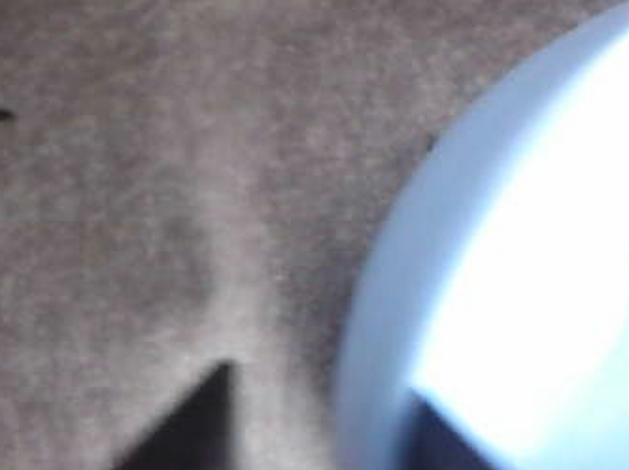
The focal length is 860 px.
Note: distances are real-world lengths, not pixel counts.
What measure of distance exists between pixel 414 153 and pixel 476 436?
0.05 meters

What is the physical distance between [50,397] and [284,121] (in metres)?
0.06

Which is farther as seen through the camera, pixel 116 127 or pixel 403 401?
pixel 116 127

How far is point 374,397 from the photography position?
0.10 metres

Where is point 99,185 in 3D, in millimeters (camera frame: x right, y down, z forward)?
(-34, -8, 133)

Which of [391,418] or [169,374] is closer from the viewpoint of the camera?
[391,418]

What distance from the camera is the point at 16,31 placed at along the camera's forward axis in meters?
0.12

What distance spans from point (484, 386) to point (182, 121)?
0.06 meters

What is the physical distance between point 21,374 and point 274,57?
0.06 m

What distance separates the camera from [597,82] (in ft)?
0.31

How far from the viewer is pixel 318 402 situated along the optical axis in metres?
0.15

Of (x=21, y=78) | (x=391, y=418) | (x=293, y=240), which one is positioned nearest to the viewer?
(x=391, y=418)

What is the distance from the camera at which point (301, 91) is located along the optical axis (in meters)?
0.14

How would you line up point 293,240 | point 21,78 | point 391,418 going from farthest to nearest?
1. point 293,240
2. point 21,78
3. point 391,418

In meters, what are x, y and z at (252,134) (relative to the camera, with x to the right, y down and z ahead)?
(-0.010, -0.017, 0.141)

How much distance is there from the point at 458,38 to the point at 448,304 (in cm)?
7.2

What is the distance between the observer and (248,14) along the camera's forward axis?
5.39 inches

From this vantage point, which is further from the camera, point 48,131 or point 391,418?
point 48,131

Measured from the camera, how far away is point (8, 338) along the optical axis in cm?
13.2

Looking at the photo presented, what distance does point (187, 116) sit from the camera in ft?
0.45

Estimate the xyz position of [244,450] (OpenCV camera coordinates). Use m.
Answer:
(-0.012, 0.037, 0.151)

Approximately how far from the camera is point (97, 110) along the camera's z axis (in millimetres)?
131

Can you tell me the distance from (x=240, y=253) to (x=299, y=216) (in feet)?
0.04
